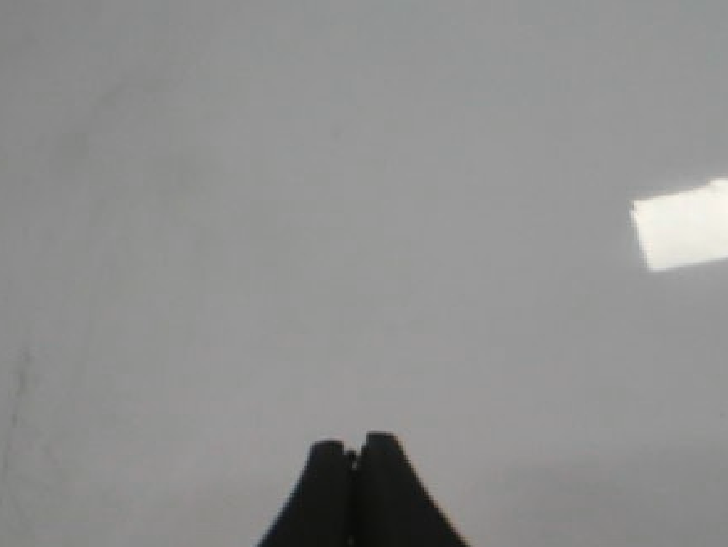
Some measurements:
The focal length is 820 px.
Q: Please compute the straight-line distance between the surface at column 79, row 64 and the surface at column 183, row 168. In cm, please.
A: 10.9 cm
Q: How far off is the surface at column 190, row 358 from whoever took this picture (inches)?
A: 11.8 in
